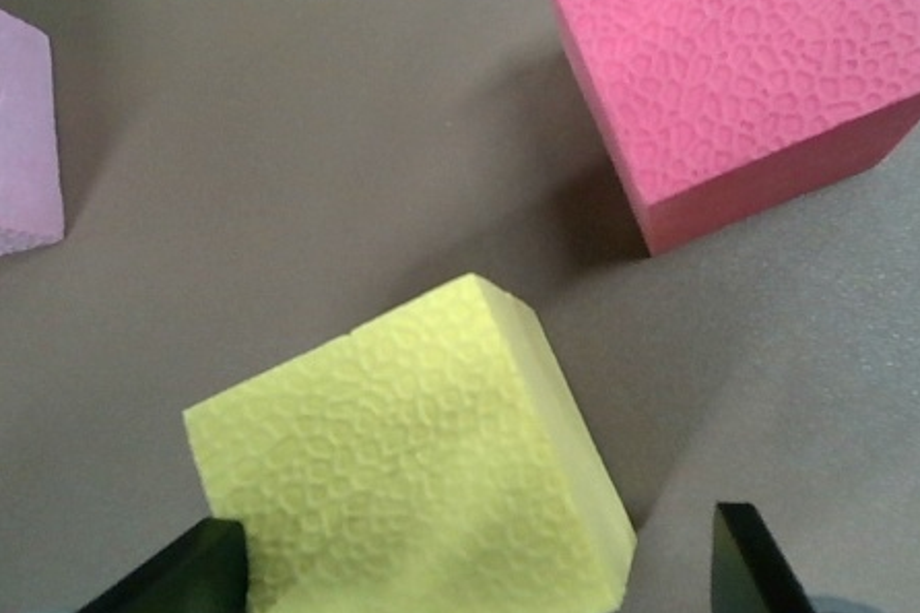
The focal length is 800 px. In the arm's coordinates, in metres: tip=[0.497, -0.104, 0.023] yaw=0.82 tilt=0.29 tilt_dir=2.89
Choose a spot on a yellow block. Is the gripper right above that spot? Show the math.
Yellow block: at (411, 475)
Spot straight below the gripper: (480, 544)
Offset right in the picture ≈ -0.005 m
Offset up in the picture ≈ 0.017 m
Picture right, in the arm's axes = (cos(yaw), sin(yaw)) = (cos(0.82), sin(0.82)) = (0.682, 0.731)
Picture up, in the arm's axes = (-sin(yaw), cos(yaw)) = (-0.731, 0.682)
Move = offset right × picture right + offset up × picture up = -0.005 × (0.682, 0.731) + 0.017 × (-0.731, 0.682) = (-0.016, 0.008) m
Goal = tip + move = (0.497, -0.104) + (-0.016, 0.008) = (0.481, -0.096) m
Distance to move = √((-0.016)² + 0.008²) = 0.018 m
Lined up (within 0.02 m)? 0.018 < 0.02, so yes
